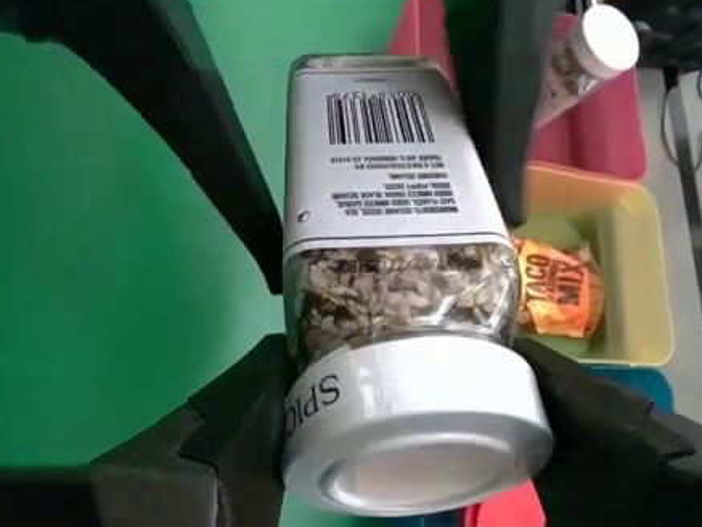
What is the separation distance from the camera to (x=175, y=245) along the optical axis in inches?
12.56

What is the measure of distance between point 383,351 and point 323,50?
0.349 metres

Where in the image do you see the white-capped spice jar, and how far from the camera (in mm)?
(386, 283), 89 mm

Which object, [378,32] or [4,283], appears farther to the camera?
[378,32]

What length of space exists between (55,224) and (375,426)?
28.7cm

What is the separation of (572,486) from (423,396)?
28mm

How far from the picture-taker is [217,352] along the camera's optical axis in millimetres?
314

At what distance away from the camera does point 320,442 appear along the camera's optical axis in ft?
0.252

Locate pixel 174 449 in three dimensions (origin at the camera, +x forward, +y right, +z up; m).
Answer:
(0.061, -0.021, -0.022)

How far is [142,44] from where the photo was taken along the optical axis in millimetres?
93

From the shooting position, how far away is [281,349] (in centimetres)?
9.8

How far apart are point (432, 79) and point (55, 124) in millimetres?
269

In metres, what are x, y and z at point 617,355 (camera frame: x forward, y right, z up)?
(0.368, 0.190, -0.066)

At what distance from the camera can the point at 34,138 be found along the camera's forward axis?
30.5 cm

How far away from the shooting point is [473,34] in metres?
0.123

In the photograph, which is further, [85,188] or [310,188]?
[85,188]

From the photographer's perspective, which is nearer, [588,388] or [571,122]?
[588,388]

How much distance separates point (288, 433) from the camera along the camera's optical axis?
83 millimetres
